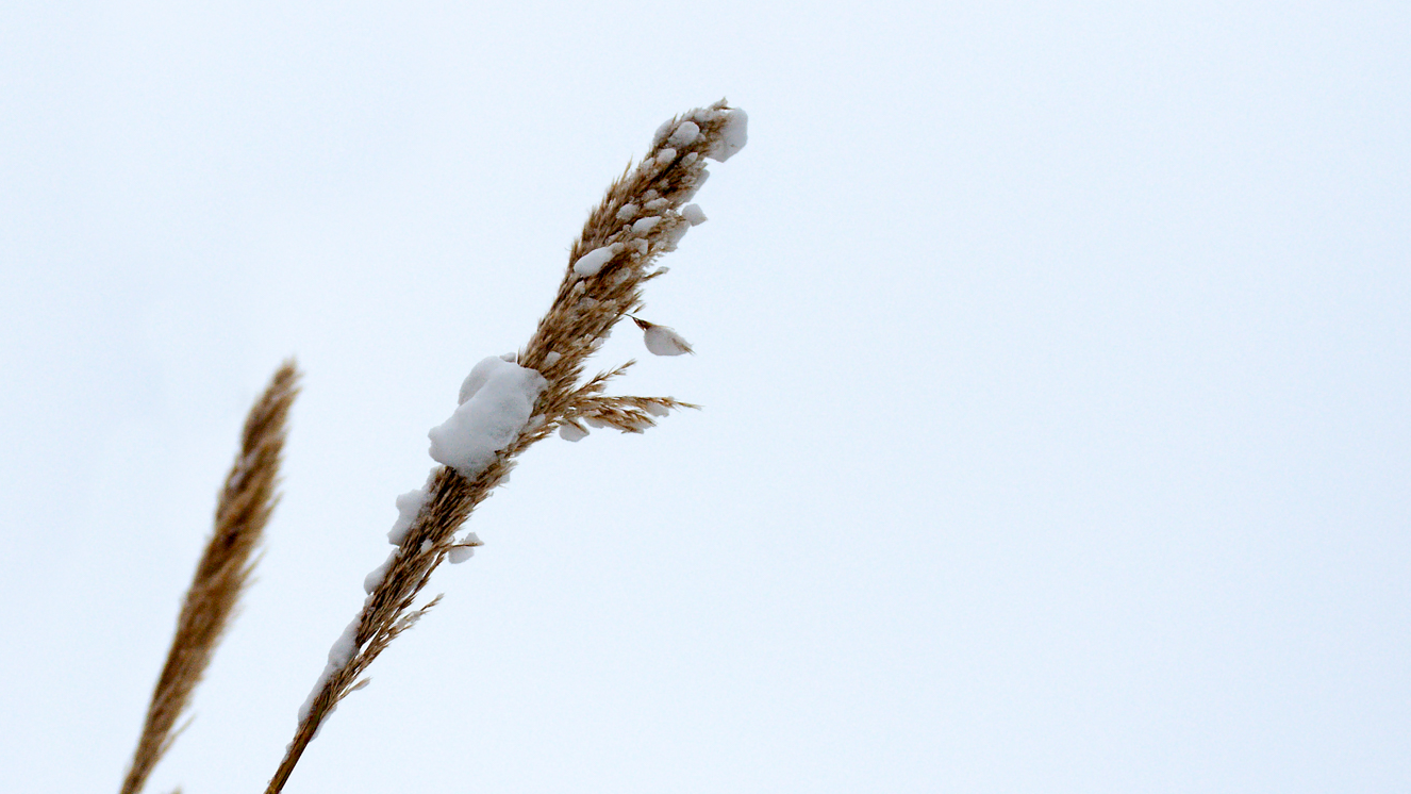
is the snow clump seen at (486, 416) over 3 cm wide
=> nope
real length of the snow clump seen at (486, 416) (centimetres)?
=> 3.0 cm
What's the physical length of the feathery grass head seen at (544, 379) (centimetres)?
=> 18.0 cm
